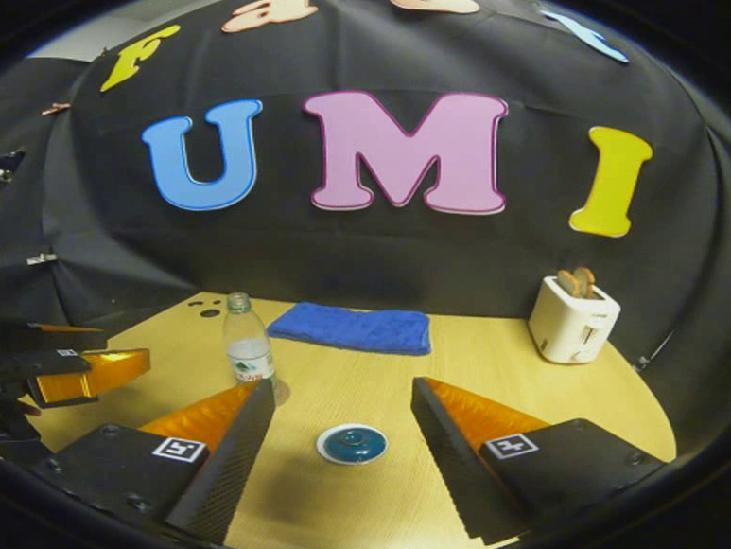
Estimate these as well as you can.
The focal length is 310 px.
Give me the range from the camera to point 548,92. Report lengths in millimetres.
407 mm or so.
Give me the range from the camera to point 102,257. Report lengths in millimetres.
664 mm or so.
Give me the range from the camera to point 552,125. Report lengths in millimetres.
442 mm or so.
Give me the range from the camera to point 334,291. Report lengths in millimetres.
743 mm or so.
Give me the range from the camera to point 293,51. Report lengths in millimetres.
455 mm or so.
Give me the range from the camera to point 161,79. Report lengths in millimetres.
482 mm or so.
